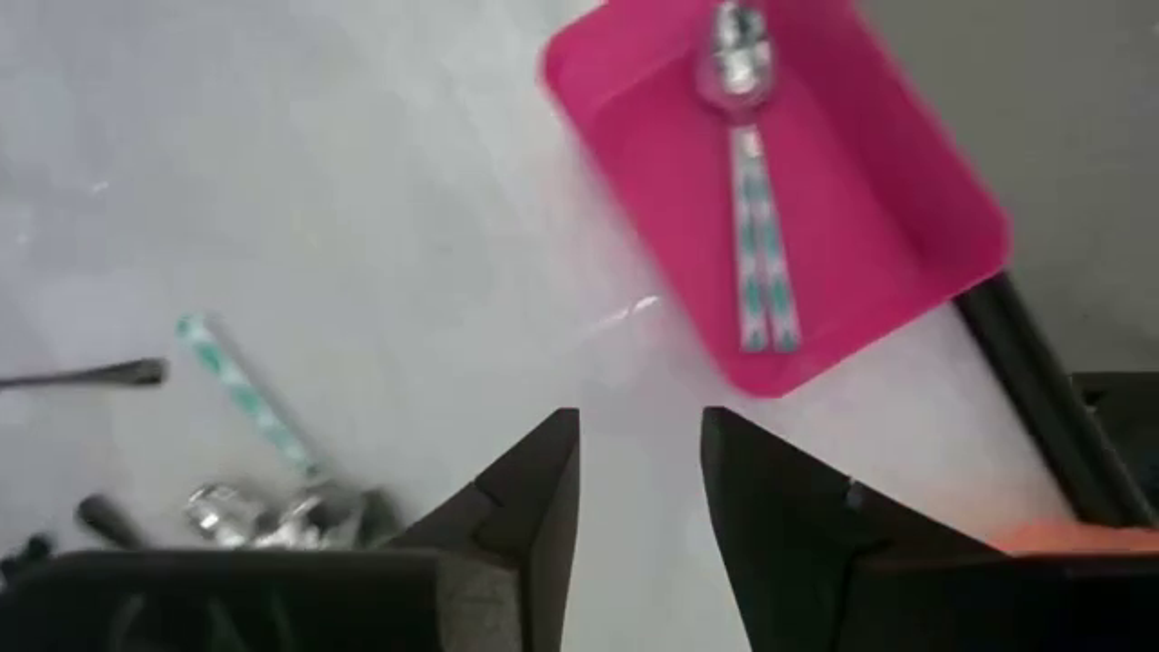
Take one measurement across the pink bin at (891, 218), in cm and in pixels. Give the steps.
Physical span ≈ 13.5 cm
Opposite edges: (640, 235), (900, 77)
Apparent span = √((900 − 640)² + (235 − 77)²) = 304 px
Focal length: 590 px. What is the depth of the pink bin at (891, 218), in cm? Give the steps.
Depth = focal length × physical span ÷ apparent span = 590 × 13.5 ÷ 304 = 26.2 cm
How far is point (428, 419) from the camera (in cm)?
32.5
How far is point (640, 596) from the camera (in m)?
0.302
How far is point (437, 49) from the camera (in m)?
0.341
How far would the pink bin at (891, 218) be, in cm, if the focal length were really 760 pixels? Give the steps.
Depth = focal length × physical span ÷ apparent span = 760 × 13.5 ÷ 304 = 33.8 cm
